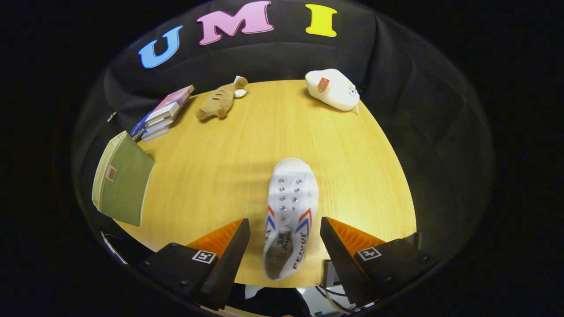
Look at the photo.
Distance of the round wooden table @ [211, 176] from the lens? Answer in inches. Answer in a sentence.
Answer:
The camera sees the round wooden table @ [211, 176] at a depth of 11.8 inches.
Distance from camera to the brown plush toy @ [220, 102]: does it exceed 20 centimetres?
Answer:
yes
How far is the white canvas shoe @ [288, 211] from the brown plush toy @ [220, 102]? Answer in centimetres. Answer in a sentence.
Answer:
A string stretched from the white canvas shoe @ [288, 211] to the brown plush toy @ [220, 102] would measure 43.0 centimetres.
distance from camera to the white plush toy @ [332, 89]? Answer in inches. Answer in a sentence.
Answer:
The camera sees the white plush toy @ [332, 89] at a depth of 13.6 inches.
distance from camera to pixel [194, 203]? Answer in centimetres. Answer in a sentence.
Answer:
From the viewpoint of this photo, pixel [194, 203] is 25.7 centimetres away.
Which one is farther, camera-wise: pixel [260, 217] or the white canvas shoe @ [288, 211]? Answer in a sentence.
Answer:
As for pixel [260, 217] and the white canvas shoe @ [288, 211], the farther away is pixel [260, 217].
